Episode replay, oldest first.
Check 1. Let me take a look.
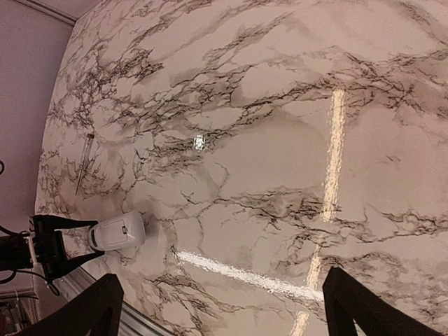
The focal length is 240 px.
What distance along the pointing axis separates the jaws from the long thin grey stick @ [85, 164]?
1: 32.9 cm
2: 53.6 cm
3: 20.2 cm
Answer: 1
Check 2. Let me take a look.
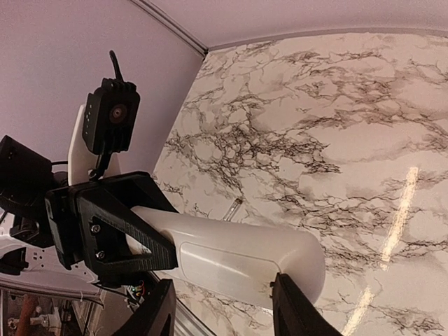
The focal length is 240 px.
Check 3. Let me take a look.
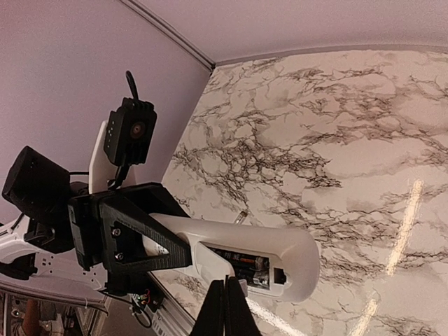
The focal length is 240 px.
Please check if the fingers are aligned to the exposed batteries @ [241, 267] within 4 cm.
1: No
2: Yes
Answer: 2
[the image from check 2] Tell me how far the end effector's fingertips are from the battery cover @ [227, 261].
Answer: 1.8 cm
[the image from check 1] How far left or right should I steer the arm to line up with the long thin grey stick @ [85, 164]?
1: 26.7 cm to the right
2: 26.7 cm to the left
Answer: 2
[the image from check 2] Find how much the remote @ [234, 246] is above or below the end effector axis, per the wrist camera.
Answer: 0.4 cm up
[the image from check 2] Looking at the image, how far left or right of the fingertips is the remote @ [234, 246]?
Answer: 0.6 cm to the right
